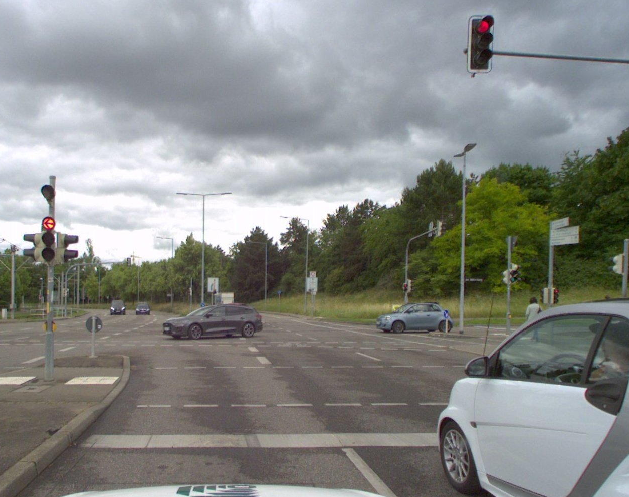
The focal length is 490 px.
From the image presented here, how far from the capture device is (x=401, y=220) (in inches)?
2424

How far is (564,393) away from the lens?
9.78 feet

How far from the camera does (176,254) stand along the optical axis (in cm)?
7110

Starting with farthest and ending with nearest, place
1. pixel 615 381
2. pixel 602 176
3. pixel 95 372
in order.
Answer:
pixel 602 176, pixel 95 372, pixel 615 381

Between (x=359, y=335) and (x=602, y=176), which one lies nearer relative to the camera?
(x=359, y=335)

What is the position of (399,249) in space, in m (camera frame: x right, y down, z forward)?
(9.01, 0.26, 59.65)

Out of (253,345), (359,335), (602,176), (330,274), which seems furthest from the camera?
(330,274)

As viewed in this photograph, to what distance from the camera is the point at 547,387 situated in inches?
123

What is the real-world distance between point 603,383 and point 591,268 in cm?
5458

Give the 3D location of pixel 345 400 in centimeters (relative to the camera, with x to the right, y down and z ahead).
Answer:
(42, 231, 753)

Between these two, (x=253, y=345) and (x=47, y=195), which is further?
(x=253, y=345)

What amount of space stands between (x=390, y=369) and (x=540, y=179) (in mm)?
61480

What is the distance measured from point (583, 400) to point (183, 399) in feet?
18.4

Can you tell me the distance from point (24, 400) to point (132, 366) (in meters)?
4.29

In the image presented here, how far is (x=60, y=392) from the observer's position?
7171mm

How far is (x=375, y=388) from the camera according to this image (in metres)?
8.50

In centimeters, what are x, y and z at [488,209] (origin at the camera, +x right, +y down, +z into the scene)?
(1667, -355, 5474)

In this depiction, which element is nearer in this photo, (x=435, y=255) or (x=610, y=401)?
(x=610, y=401)

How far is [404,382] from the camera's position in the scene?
929 cm

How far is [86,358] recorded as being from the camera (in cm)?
1097

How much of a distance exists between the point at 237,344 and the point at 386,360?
6.38 m

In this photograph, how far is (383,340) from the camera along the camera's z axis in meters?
20.0

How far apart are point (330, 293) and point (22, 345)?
6450cm
